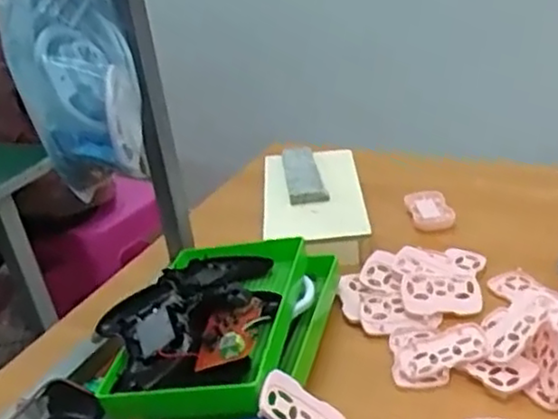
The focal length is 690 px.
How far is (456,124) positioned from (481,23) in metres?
0.23

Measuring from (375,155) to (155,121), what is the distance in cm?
40.3

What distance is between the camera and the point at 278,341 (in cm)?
62.5

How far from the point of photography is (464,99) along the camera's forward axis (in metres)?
1.45

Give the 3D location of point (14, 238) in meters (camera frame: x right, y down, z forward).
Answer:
(-0.493, 0.056, 1.343)

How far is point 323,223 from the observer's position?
0.88 metres

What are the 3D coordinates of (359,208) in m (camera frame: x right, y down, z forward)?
(0.107, -0.001, 0.908)

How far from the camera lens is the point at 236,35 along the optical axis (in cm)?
108.9

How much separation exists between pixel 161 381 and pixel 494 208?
21.70 inches

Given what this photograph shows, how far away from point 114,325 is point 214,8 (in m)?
0.54

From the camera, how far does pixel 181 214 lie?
847mm

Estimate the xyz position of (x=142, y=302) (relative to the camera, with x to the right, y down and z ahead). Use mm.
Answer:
(-135, 93, 695)

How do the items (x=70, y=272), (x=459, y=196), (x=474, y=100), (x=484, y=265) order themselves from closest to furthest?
1. (x=484, y=265)
2. (x=459, y=196)
3. (x=474, y=100)
4. (x=70, y=272)

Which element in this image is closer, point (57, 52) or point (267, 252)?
point (57, 52)

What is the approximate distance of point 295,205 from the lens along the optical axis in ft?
3.00

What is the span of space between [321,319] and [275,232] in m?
0.20

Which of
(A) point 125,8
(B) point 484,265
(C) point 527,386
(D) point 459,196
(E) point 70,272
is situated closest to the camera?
(C) point 527,386

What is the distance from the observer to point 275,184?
0.97 metres

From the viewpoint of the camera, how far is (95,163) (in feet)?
2.34

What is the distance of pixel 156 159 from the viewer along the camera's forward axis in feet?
2.63

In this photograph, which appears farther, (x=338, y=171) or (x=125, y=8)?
(x=338, y=171)

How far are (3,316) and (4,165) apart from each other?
0.77 metres

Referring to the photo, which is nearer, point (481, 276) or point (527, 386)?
point (527, 386)
